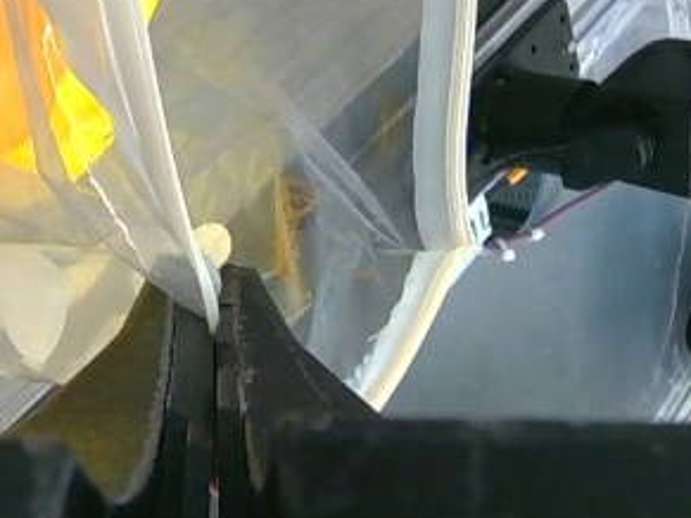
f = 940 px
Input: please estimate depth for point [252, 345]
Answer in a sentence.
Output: The distance between the lens and point [252, 345] is 104 mm.
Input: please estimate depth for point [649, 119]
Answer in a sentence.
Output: The distance between the lens and point [649, 119] is 527 mm.
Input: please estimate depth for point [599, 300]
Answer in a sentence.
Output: The distance between the lens and point [599, 300] is 824 mm.
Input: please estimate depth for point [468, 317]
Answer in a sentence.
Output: The distance between the lens and point [468, 317] is 669 mm.
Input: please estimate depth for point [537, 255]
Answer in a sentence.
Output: The distance between the lens and point [537, 255] is 723 mm.
